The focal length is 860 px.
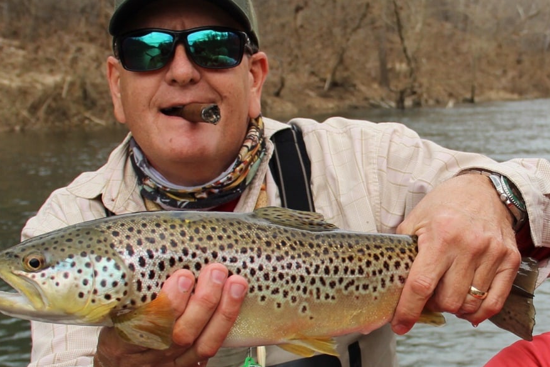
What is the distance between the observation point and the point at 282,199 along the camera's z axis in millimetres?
3081

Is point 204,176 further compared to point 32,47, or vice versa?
point 32,47

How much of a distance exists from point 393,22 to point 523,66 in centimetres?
1421

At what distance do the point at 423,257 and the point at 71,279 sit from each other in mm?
914

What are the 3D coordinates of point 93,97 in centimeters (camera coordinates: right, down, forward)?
(-521, -249, 2624)

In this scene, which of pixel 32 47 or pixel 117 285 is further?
pixel 32 47

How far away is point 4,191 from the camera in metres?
15.5

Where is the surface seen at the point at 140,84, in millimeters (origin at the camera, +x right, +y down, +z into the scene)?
(-442, -330, 3011)

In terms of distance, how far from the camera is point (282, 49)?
32432mm

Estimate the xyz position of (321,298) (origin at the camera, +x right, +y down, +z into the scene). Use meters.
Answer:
(0.13, 0.32, 2.37)

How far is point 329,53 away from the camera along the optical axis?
34.0m

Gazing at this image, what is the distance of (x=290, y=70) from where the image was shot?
1281 inches

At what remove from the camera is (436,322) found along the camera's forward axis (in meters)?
2.39

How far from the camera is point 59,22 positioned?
33.3 m

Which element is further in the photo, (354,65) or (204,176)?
(354,65)

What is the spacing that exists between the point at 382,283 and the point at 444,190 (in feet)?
1.22

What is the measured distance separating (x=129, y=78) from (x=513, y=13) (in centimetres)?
5448

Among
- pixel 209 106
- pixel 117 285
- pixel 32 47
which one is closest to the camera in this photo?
pixel 117 285

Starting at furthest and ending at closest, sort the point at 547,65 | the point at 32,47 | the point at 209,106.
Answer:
the point at 547,65, the point at 32,47, the point at 209,106

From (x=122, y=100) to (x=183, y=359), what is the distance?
4.00 feet

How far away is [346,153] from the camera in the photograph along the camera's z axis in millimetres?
3179

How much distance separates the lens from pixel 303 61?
33506 millimetres

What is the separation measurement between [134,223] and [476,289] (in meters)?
0.94
